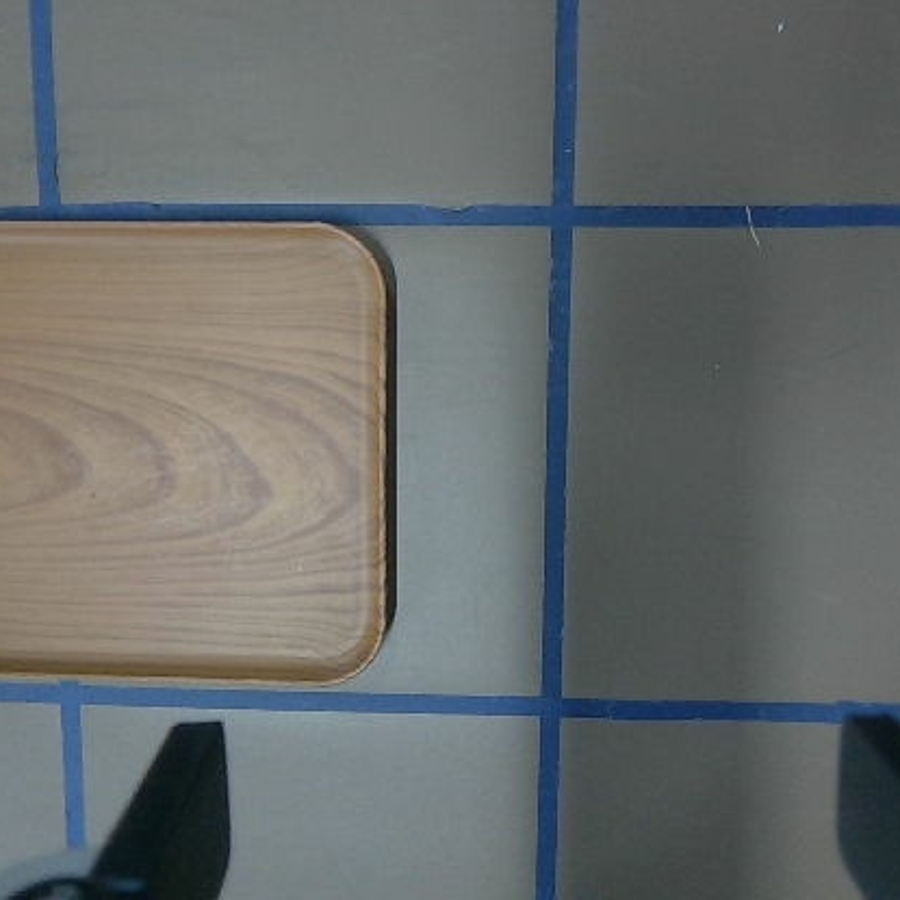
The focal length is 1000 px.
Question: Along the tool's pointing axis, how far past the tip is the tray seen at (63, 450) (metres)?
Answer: about 0.332 metres

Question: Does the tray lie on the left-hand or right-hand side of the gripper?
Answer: left

